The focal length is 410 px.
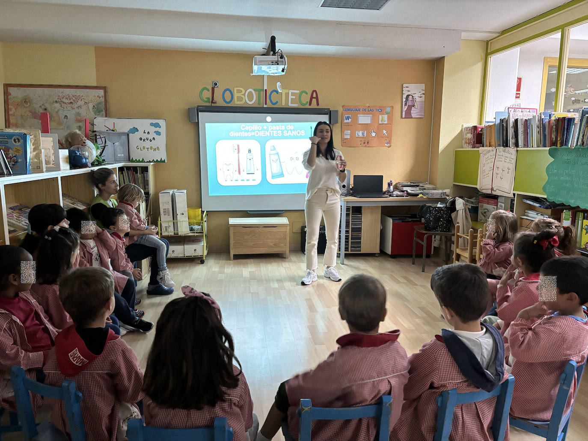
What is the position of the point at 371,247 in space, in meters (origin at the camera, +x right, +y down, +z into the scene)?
(0.98, 0.34, 5.15)

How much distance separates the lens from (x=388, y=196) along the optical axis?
4.95m

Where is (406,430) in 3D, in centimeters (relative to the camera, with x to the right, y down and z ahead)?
(36, 68, 132)

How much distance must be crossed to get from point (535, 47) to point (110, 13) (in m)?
4.60

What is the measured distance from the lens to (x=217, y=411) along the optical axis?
1154mm

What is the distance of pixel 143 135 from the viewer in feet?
15.8

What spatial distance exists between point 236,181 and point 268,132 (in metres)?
0.73

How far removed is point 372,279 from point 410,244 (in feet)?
13.0

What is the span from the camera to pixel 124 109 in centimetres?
484

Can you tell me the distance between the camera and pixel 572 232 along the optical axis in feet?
7.47

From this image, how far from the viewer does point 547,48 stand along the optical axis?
4504 millimetres

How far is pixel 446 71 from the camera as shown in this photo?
4.99 m

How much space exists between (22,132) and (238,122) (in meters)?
3.08

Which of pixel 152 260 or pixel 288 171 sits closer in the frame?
pixel 152 260

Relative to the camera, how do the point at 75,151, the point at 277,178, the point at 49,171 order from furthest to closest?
the point at 277,178, the point at 75,151, the point at 49,171

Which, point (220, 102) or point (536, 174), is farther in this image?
point (220, 102)

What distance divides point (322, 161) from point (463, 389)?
10.0 ft

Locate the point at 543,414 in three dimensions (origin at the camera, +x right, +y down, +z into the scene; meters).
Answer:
(0.90, 0.70, 1.48)

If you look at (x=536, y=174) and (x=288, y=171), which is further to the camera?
(x=288, y=171)

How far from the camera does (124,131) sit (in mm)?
4715

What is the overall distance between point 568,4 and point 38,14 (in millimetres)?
4940

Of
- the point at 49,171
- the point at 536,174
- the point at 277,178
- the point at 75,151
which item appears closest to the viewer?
the point at 49,171

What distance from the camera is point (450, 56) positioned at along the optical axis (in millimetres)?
4949
